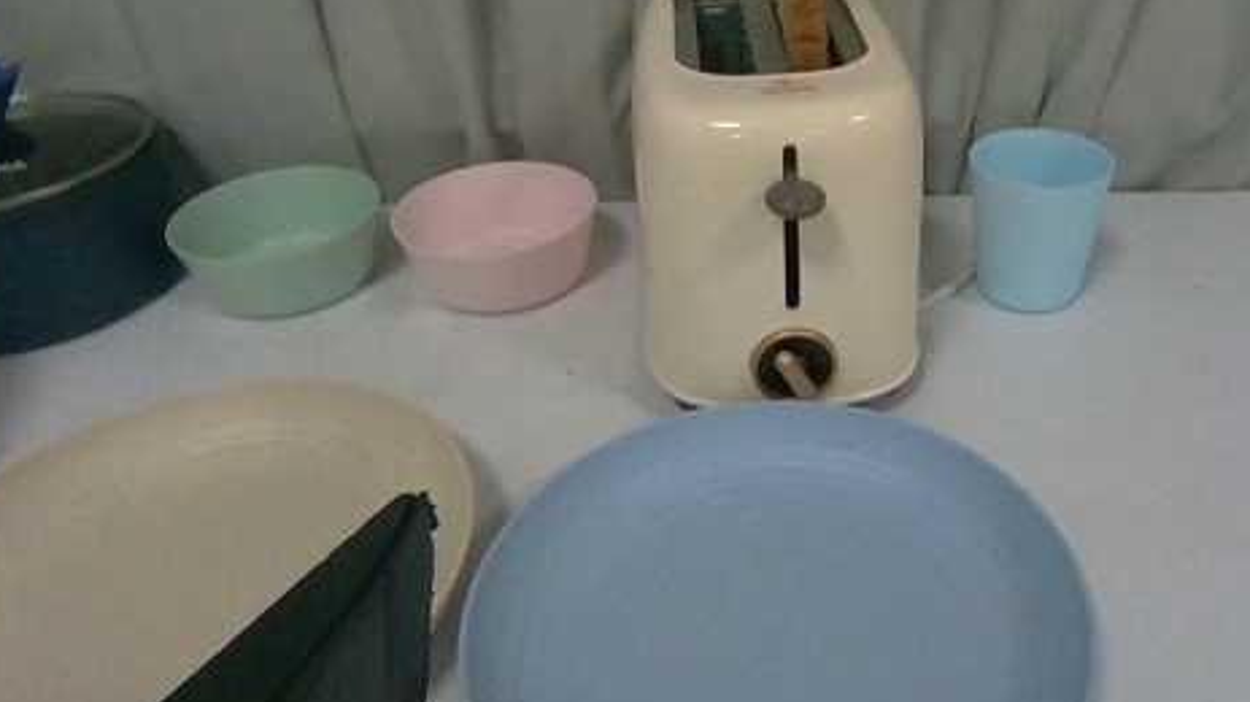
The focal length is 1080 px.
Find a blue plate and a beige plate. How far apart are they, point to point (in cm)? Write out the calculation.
Blue plate: at (778, 643), depth ≈ 40.2 cm
Beige plate: at (58, 603), depth ≈ 42.6 cm
Difference across the image ≈ 28.8 cm
Depth difference = 42.6 - 40.2 = 2.4 cm
Total distance = sqrt(difference across the image^2 + depth difference^2) = sqrt(28.8^2 + 2.4^2) = 28.9 cm
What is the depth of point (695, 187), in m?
0.452
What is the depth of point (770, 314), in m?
0.477
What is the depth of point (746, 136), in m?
0.442
